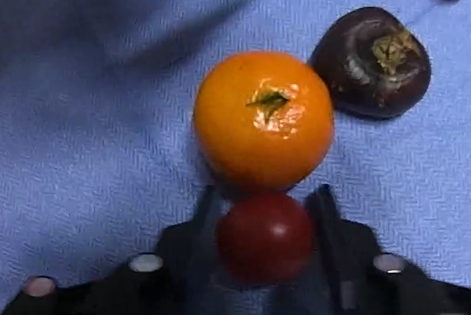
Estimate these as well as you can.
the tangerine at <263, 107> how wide The tangerine at <263, 107>: about 0.04 m.
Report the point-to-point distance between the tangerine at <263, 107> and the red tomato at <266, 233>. Around 0.04 m, point to point.
